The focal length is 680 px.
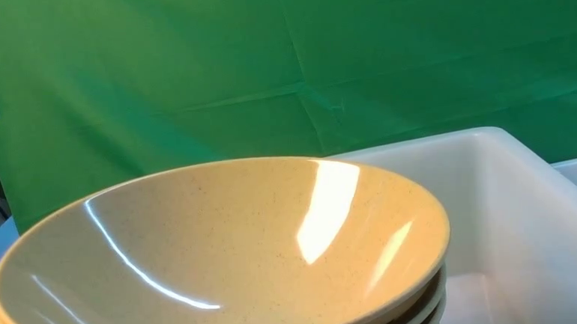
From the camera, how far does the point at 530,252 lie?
533 mm

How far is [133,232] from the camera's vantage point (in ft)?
1.349

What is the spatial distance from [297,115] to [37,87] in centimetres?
26.2

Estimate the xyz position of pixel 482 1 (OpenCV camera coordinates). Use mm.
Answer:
(190, -157, 666)

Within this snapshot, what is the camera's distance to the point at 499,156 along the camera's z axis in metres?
0.612

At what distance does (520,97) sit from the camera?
696 mm

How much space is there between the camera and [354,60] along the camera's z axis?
2.270 feet

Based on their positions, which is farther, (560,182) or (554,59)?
(554,59)

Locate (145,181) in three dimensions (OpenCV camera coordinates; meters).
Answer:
(-0.089, 0.013, 0.433)

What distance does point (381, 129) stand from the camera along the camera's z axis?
2.343 ft

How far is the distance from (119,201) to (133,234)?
2.2cm

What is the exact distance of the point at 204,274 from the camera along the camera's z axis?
415 mm

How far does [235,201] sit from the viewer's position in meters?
0.437

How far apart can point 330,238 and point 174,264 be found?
9.5 centimetres

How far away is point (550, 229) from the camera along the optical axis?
19.30 inches

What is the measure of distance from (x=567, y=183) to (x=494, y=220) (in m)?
0.137

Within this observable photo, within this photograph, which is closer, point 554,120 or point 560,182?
point 560,182

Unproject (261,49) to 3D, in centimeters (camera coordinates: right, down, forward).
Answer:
(-2.7, -11.3, 69.2)

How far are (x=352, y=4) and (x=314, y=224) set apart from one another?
1.067ft

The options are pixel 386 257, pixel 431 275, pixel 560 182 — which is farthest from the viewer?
pixel 560 182

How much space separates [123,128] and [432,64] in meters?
0.327

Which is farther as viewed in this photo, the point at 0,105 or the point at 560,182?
the point at 0,105

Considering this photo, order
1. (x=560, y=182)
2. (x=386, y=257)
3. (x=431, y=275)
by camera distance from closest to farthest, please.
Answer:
1. (x=431, y=275)
2. (x=386, y=257)
3. (x=560, y=182)
